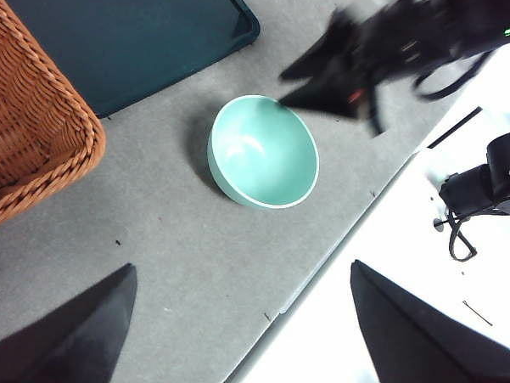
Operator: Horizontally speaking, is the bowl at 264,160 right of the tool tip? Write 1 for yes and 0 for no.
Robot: 1
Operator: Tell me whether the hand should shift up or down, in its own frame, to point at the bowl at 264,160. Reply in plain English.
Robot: For pointing at the bowl at 264,160, the required vertical shift in the gripper's own frame is down.
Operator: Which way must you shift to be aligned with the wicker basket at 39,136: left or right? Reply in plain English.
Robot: Measured against the claw, the wicker basket at 39,136 lies left.
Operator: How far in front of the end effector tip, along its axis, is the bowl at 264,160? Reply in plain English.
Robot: The gripper's remaining advance to be level with the bowl at 264,160 is 31.0 centimeters.
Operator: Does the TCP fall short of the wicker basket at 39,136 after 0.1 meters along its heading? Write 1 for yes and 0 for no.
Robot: 1
